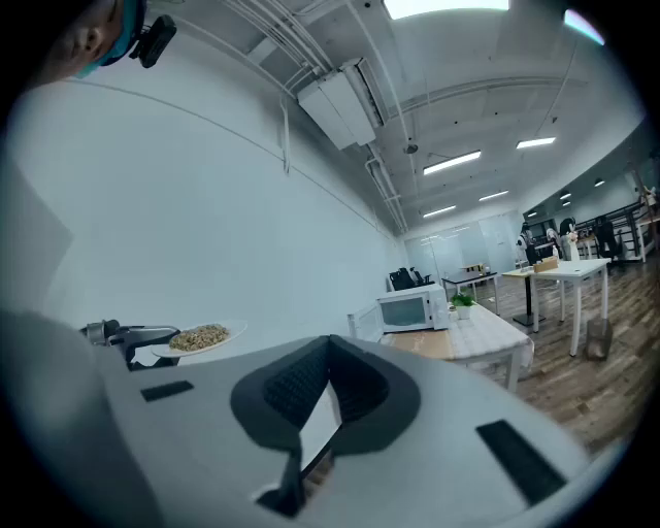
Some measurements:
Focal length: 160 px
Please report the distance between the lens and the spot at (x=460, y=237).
About 471.5 cm
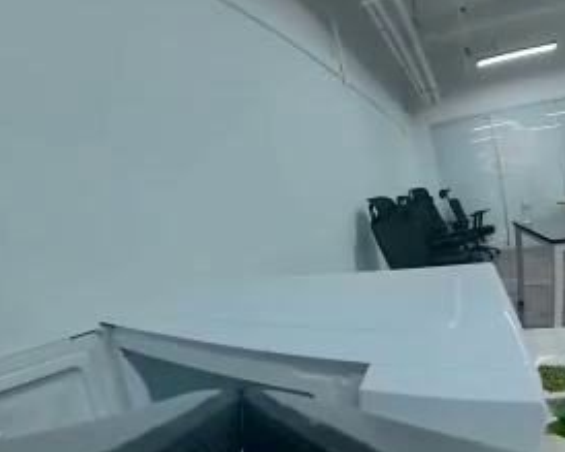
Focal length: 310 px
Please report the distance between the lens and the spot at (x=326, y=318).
About 26.5 cm
